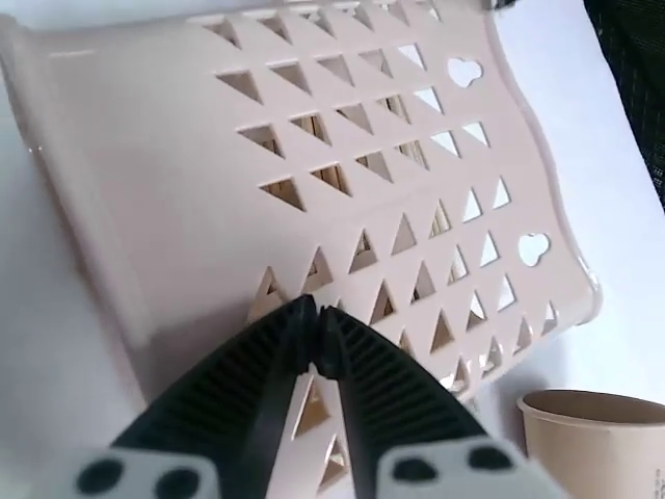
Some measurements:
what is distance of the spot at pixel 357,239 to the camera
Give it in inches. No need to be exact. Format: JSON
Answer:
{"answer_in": 6}
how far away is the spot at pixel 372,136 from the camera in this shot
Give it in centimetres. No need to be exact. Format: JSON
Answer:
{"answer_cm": 18}
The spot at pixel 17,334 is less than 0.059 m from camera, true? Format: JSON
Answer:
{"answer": false}
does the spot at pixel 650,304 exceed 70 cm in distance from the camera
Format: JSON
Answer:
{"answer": false}
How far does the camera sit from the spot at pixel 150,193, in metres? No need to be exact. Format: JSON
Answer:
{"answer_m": 0.13}
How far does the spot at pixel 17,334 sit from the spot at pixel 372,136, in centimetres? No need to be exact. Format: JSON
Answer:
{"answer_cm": 13}
